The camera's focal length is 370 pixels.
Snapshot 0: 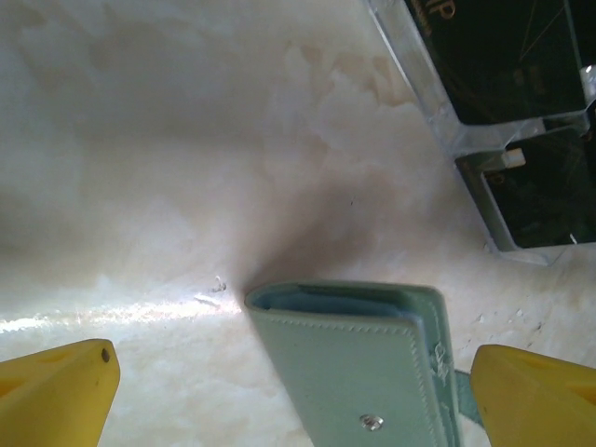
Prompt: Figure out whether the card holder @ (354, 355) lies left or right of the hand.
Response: I'd say right.

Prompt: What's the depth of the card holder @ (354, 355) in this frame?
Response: It's roughly 14.1 centimeters from the lens.

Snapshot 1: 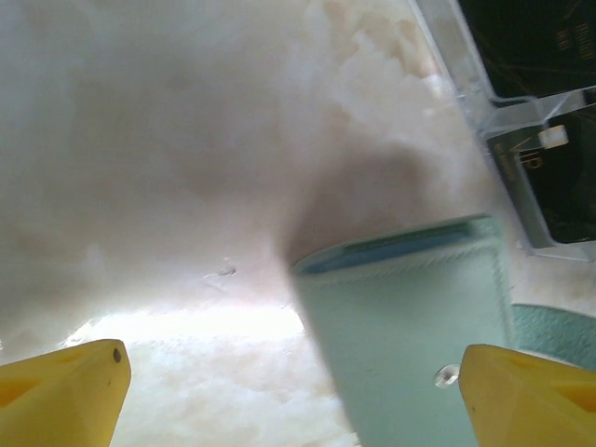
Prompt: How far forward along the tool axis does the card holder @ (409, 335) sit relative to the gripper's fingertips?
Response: About 3.4 centimeters, forward only.

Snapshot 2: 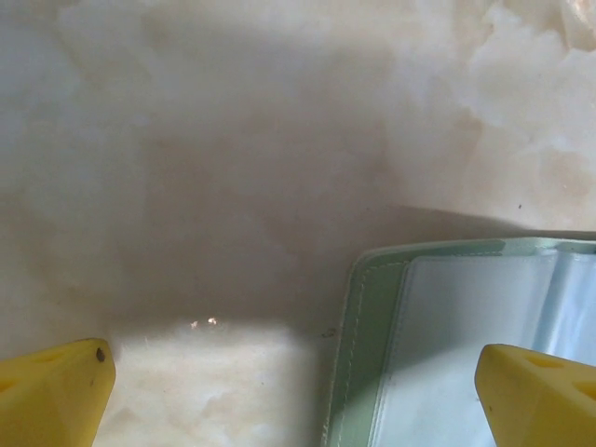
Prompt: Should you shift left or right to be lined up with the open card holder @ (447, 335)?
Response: Looks like right.

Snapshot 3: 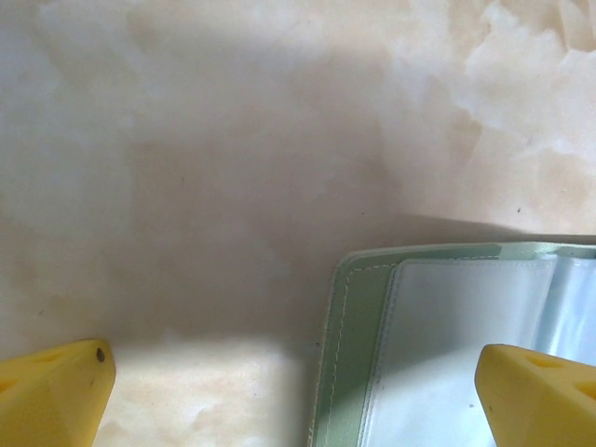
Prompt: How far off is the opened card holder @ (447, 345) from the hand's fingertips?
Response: It measures 5.3 centimeters.

